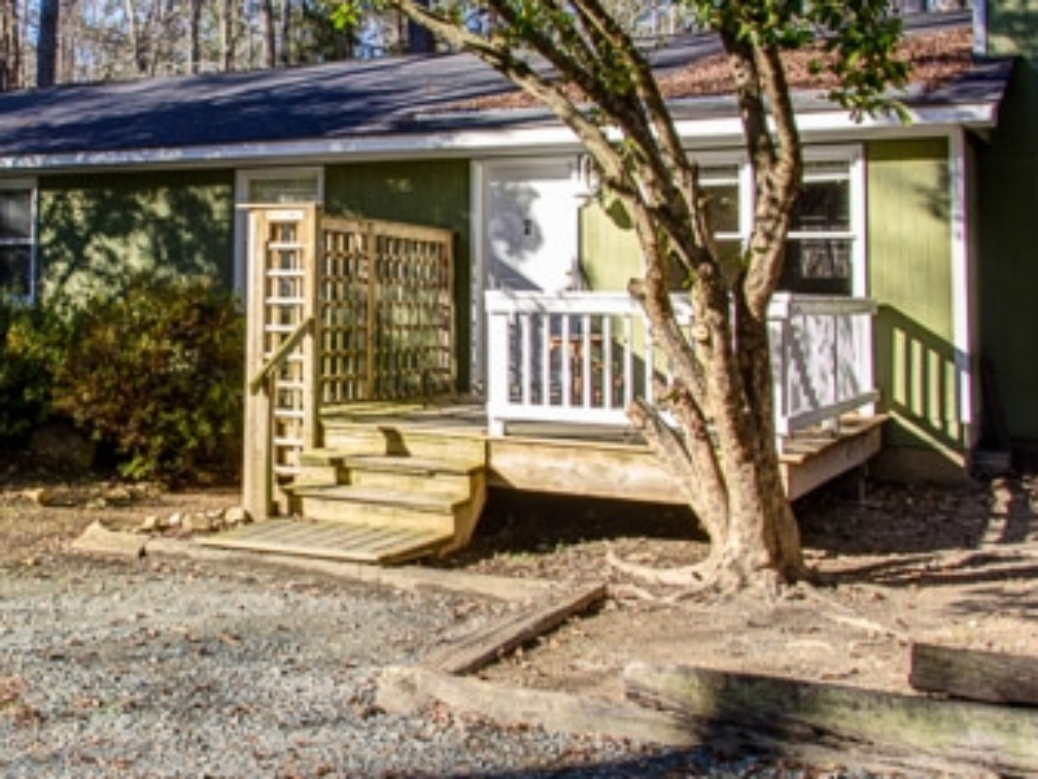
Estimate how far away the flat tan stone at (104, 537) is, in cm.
713.7
